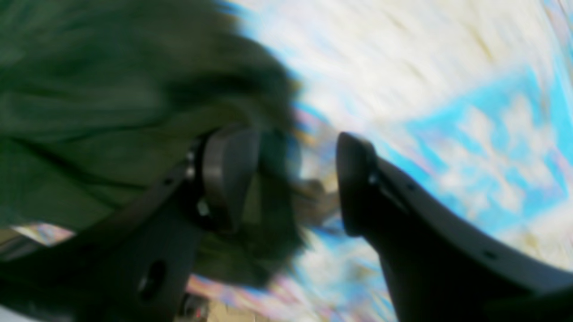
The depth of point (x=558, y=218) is 13.1 cm.
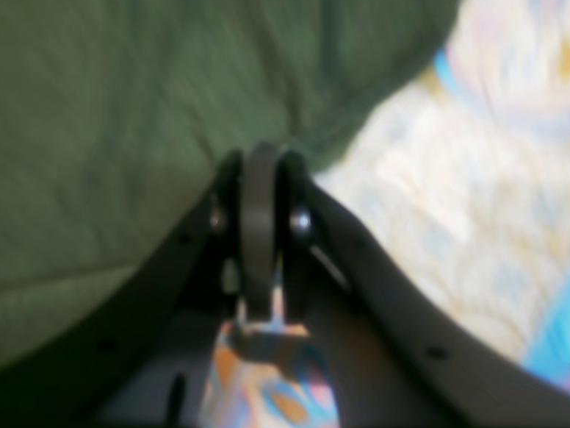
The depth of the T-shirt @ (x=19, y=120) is 19.7 cm.
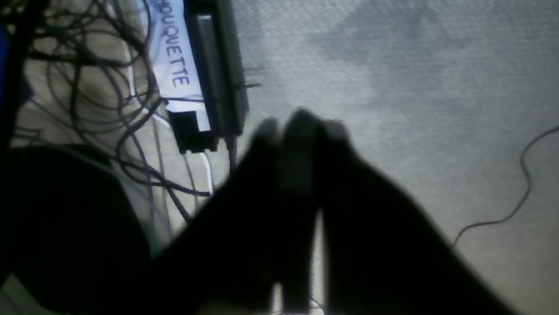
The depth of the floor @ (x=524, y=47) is 67.1 cm.
